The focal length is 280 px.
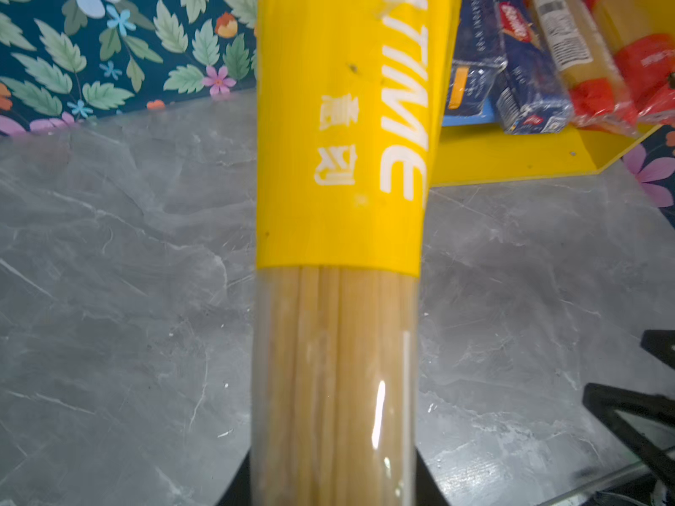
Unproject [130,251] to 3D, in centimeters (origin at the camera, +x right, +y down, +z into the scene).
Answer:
(-31.8, -0.1, 43.0)

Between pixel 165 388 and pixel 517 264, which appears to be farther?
pixel 517 264

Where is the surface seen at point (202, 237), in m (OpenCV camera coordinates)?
(-0.212, -0.023, 0.442)

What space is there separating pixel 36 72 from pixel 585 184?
37.04 inches

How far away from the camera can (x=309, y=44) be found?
67mm

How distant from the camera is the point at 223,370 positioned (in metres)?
0.373

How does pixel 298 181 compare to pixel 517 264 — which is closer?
pixel 298 181

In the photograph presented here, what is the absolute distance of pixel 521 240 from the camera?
45.6 cm

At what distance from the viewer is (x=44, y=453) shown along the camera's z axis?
0.333m

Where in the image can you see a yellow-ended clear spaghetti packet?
(336, 175)

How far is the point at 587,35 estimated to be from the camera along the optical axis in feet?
1.167

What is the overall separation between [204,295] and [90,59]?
423 mm

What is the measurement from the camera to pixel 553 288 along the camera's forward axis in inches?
16.82

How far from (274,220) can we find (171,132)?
0.575m

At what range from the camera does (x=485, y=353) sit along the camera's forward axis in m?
0.390

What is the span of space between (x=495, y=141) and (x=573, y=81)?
0.586 ft

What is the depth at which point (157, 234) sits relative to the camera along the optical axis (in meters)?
0.442

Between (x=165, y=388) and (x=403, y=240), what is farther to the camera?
(x=165, y=388)
